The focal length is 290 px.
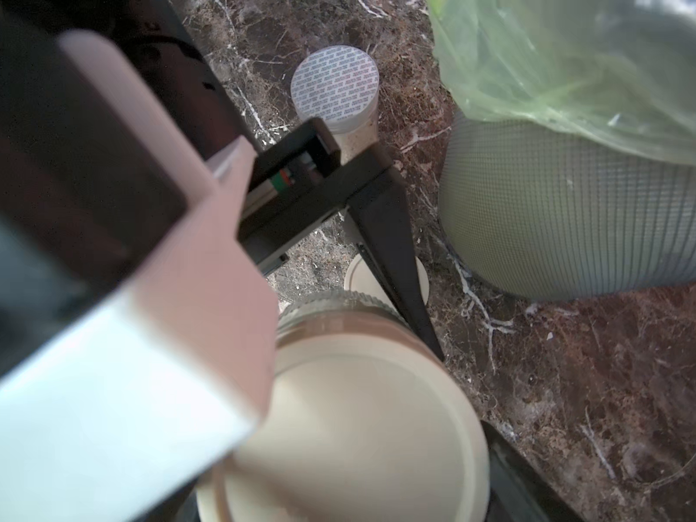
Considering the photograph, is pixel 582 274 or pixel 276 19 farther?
pixel 276 19

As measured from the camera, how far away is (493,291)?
13.23 inches

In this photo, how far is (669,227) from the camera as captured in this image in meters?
0.139

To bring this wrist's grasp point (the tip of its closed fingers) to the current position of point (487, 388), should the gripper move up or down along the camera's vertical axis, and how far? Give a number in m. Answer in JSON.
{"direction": "down", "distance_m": 0.074}

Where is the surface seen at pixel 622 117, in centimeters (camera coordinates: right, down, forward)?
(9.0, -4.4, 9.9)

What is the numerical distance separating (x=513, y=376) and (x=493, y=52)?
0.290 m

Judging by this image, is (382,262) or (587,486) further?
(587,486)

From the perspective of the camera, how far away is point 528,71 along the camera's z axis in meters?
0.122

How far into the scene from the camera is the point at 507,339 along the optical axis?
0.322m

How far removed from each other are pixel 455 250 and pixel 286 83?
332 millimetres

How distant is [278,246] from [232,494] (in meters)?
0.064

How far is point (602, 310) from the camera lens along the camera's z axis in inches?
12.55

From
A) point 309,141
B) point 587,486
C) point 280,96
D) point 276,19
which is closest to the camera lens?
point 309,141

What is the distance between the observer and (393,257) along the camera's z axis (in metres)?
0.108

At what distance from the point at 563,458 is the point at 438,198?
27.8 cm

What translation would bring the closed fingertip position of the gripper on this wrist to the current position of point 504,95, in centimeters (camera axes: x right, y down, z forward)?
(7.2, -12.2, 4.0)

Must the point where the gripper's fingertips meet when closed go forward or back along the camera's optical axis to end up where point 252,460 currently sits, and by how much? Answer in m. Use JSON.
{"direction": "back", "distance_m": 0.023}

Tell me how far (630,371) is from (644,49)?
345mm

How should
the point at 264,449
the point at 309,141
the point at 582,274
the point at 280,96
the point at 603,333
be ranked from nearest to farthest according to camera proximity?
the point at 264,449 < the point at 309,141 < the point at 582,274 < the point at 603,333 < the point at 280,96

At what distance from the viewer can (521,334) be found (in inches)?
12.67

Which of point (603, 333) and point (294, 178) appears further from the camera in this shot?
point (603, 333)

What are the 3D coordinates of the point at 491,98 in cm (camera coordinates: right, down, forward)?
(6.7, -7.0, 14.0)

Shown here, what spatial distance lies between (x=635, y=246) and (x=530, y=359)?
193 millimetres

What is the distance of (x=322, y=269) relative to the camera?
1.192 ft

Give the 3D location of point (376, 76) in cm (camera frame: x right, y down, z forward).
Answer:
(2.6, -15.9, 27.6)

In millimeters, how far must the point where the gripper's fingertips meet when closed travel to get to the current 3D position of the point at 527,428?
297

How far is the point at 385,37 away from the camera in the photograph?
0.435 metres
